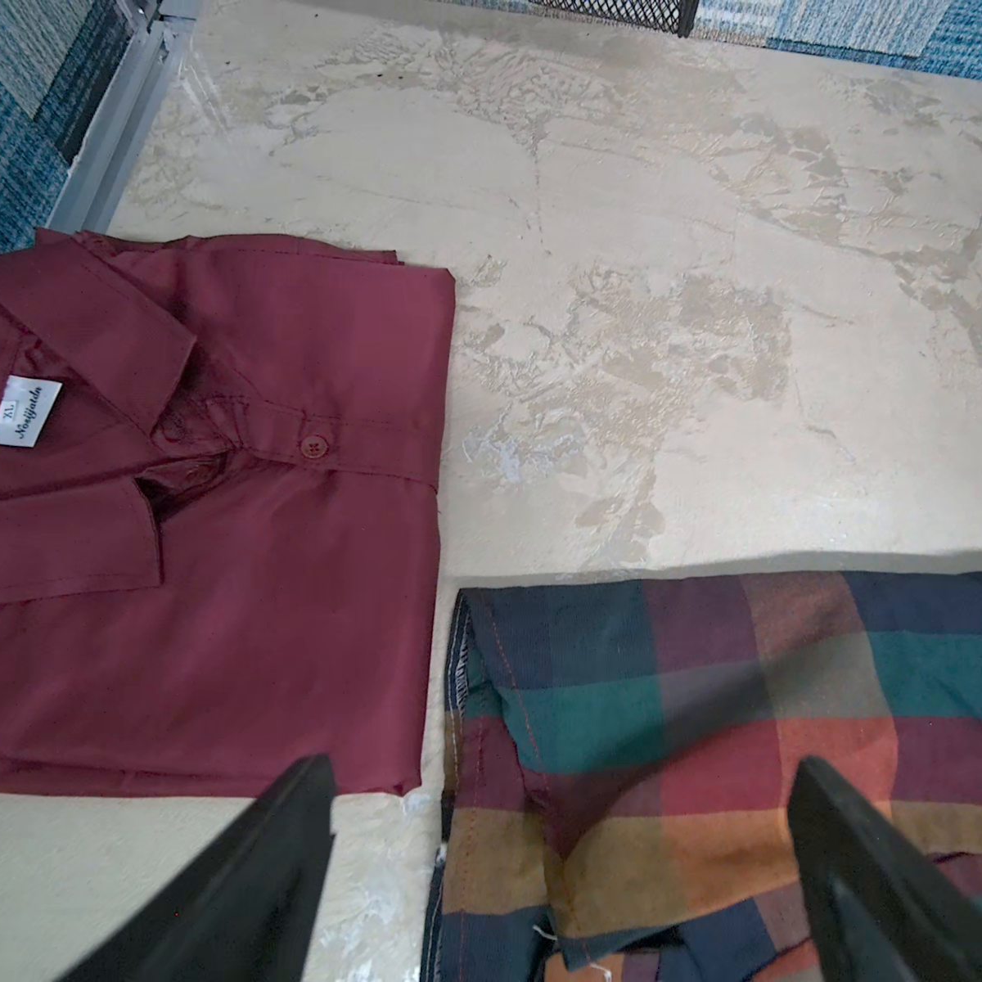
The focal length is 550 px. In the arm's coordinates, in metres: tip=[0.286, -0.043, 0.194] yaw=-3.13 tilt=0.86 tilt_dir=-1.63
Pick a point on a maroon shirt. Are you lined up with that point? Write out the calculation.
Maroon shirt: at (188, 553)
Going straight down, the gripper lands at: (521, 749)
Error right in the picture ≈ -0.154 m
Error up in the picture ≈ 0.079 m
Picture right, in the arm's axes = (cos(yaw), sin(yaw)) = (cos(-3.13), sin(-3.13)) = (-1.000, -0.012)
Picture up, in the arm's axes = (-sin(yaw), cos(yaw)) = (0.012, -1.000)
Move = error right * picture right + error up * picture up = -0.154 * (-1.000, -0.012) + 0.079 * (0.012, -1.000) = (0.155, -0.077) m
New position = tip + move = (0.286, -0.043) + (0.155, -0.077) = (0.441, -0.120) m
Length of the move = sqrt(0.155^2 + (-0.077)^2) = 0.173 m
Lined up (within 0.02 m)? 0.173 >= 0.02, so no
